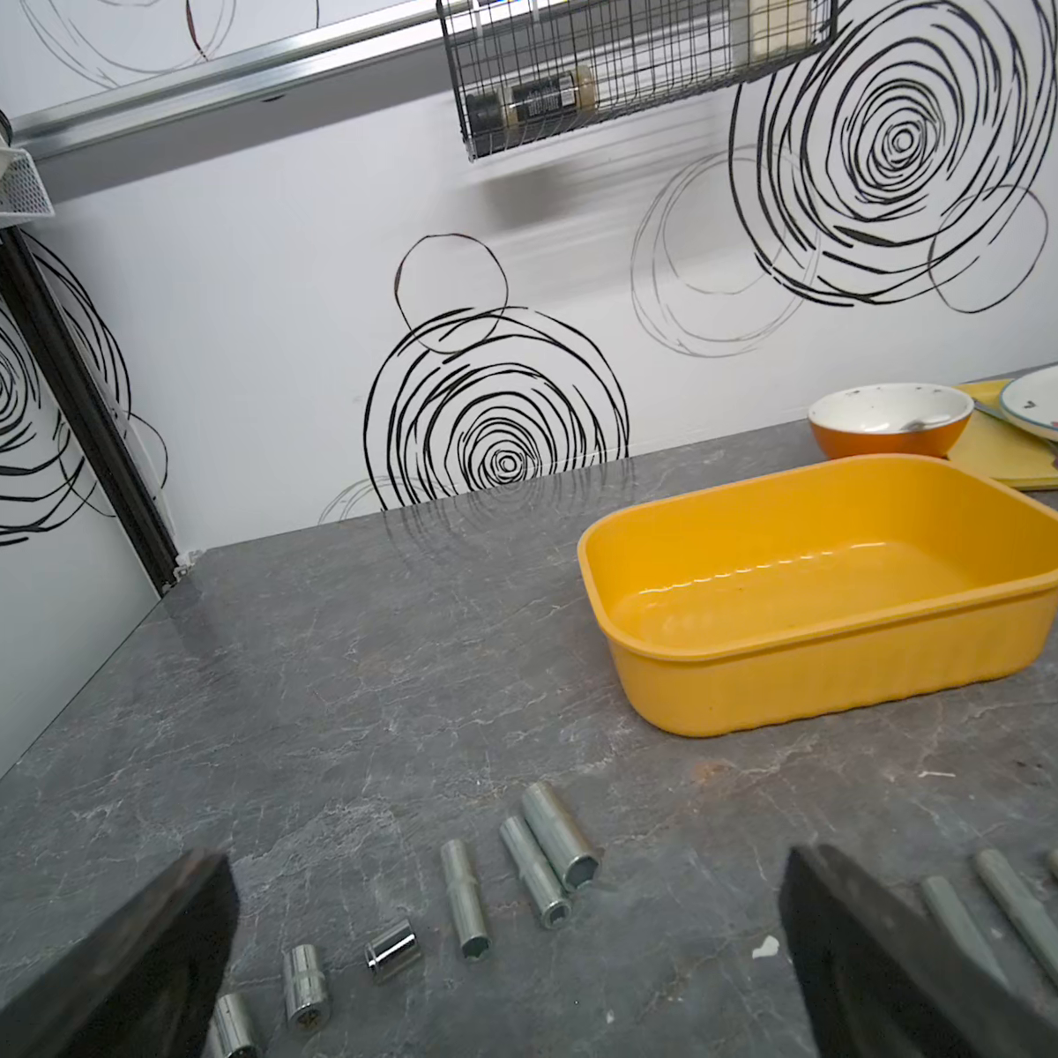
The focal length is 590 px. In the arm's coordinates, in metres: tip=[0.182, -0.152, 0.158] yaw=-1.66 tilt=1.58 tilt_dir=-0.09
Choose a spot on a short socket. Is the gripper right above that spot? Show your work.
Short socket: at (301, 967)
Where the gripper would land: below the image
Offset right in the image: about -0.115 m
Offset up in the image: about 0.083 m
Image right, in the arm's axes = (cos(yaw), sin(yaw)) = (cos(-1.66), sin(-1.66)) = (-0.089, -0.996)
Image up, in the arm's axes = (-sin(yaw), cos(yaw)) = (0.996, -0.089)
Move = offset right * image right + offset up * image up = -0.115 * (-0.089, -0.996) + 0.083 * (0.996, -0.089) = (0.093, 0.107) m
Target = tip + move = (0.182, -0.152) + (0.093, 0.107) = (0.275, -0.045) m
Length of the move = sqrt(0.093^2 + 0.107^2) = 0.142 m
Lined up (within 0.02 m)? 0.142 >= 0.02, so no
